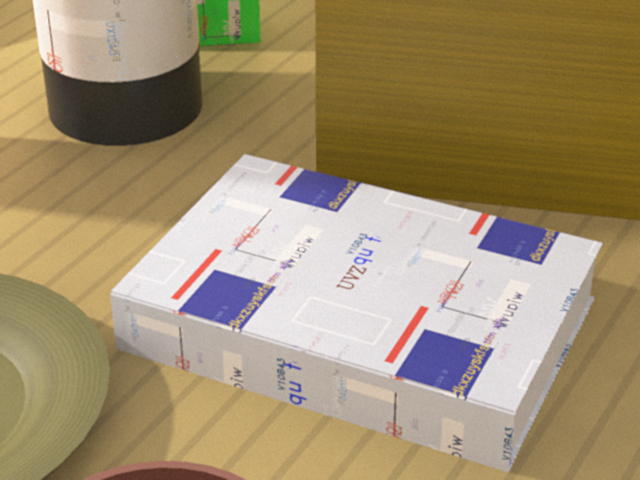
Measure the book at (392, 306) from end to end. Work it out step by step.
Real size ≈ 18.7 cm
Endpoints: (165, 235), (563, 360)
Apparent size = √((563 − 165)² + (360 − 235)²) = 417 px
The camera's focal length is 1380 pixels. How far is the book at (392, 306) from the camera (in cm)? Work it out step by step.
Depth = focal length × real size ÷ apparent size = 1380 × 18.7 ÷ 417 = 61.9 cm
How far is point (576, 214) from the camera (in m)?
0.699
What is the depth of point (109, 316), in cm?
63.2
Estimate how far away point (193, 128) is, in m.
0.771
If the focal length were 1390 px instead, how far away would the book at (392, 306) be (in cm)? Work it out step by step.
Depth = focal length × real size ÷ apparent size = 1390 × 18.7 ÷ 417 = 62.3 cm
